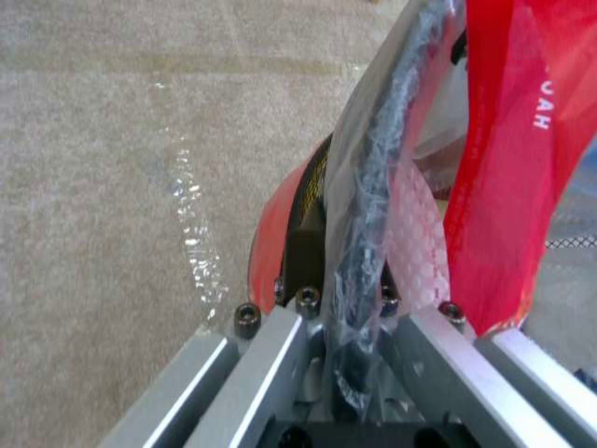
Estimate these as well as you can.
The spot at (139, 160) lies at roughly 485 mm from the camera.
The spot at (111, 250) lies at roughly 415 mm from the camera.
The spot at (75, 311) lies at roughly 372 mm from the camera.
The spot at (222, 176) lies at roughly 535 mm from the camera.
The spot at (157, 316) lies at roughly 404 mm from the camera.
